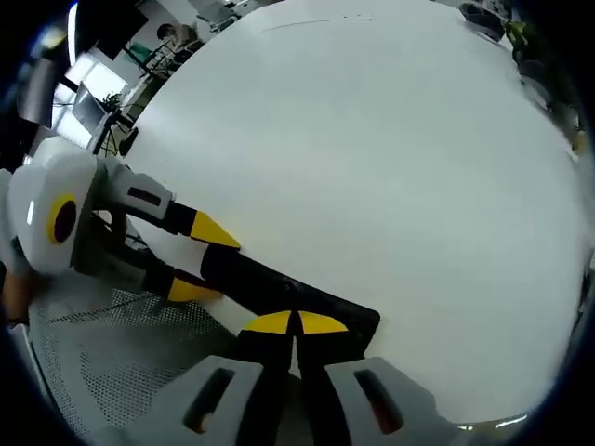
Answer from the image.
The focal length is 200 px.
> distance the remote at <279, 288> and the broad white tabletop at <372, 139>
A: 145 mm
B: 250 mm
A: 145 mm
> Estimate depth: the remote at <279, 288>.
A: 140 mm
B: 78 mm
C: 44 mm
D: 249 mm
A: 140 mm
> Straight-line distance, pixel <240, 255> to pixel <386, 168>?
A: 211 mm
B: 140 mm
B: 140 mm
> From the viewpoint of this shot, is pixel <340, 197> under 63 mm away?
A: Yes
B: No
B: No
